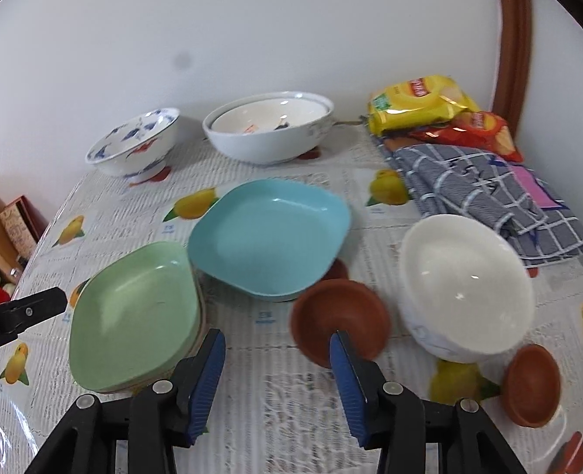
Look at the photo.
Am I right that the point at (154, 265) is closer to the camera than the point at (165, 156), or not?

Yep.

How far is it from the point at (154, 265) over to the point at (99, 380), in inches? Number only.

5.0

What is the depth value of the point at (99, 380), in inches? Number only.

6.4

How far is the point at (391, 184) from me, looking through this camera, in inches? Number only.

12.8

